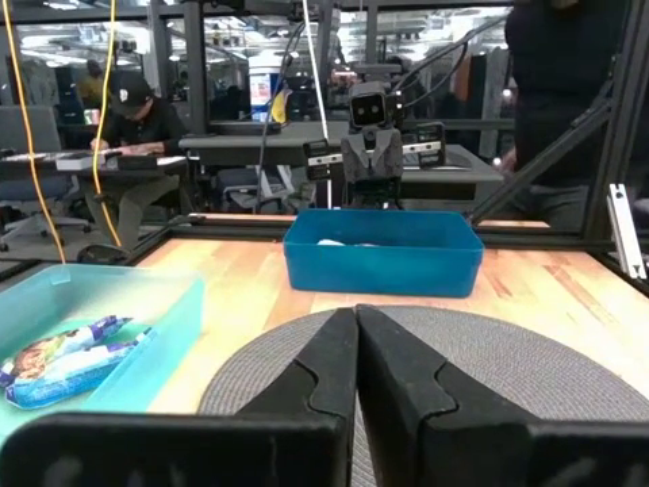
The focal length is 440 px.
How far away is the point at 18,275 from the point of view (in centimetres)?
299.1

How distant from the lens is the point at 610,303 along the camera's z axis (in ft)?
1.84

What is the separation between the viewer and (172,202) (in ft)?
8.49

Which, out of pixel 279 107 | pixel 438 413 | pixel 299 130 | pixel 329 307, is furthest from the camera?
pixel 279 107

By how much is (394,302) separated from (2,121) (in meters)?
3.97

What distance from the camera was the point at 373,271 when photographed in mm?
563

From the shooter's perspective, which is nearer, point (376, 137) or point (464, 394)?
point (464, 394)

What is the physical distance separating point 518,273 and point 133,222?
2209 millimetres

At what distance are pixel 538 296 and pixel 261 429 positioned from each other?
0.61 m

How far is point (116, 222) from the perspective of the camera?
238.1 centimetres

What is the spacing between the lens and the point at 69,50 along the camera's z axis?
3.47 metres

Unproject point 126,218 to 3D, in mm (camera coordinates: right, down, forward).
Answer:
(-1101, -139, 2369)

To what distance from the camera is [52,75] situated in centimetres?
352.8

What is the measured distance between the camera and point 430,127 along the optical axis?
0.57 metres

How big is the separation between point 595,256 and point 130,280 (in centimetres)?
69.5

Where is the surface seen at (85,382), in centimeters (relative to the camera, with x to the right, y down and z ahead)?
(-21.2, 12.3, 37.5)

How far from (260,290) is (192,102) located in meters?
0.74

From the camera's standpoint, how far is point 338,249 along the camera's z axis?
558 millimetres

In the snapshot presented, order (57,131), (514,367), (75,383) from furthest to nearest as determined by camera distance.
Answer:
(57,131) → (514,367) → (75,383)

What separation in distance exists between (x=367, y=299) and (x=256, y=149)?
63.9 cm

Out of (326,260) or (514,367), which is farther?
(326,260)

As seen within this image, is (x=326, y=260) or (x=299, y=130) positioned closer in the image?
(x=326, y=260)

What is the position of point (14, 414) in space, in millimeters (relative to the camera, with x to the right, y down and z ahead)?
(-257, 142, 344)
